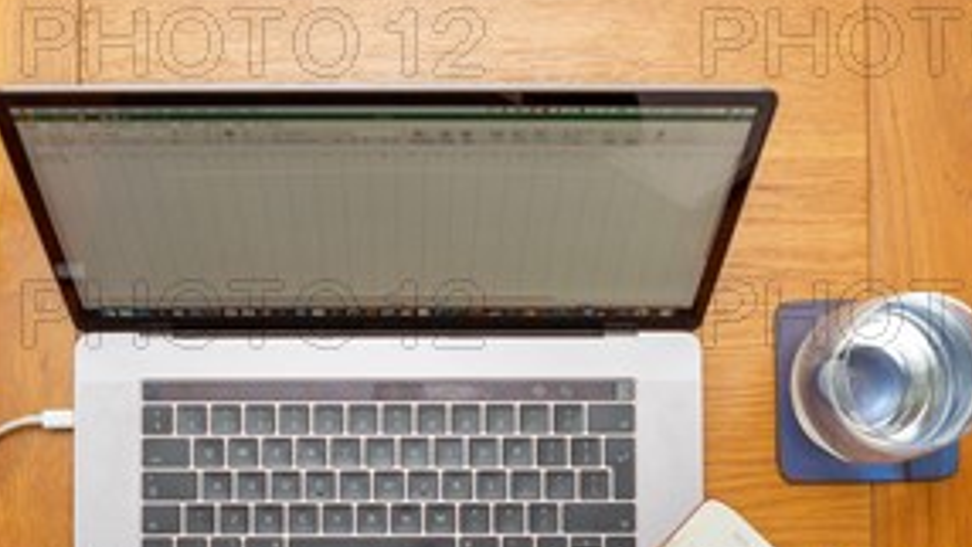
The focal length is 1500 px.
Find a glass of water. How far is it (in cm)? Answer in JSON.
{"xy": [895, 378], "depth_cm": 83.4}
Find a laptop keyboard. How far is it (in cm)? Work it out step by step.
Position in the image: (389, 473)
Edges: (144, 473), (633, 473)
Apparent size = 633 - 144 = 489 px
Physical size ~ 26.7 cm
Distance from the camera = focal length * physical size / apparent size = 1500 * 26.7 / 489 = 81.9 cm
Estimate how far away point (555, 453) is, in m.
0.820
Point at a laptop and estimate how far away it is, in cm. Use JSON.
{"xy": [368, 392], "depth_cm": 82.1}
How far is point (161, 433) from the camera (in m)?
0.823
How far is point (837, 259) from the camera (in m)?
0.840
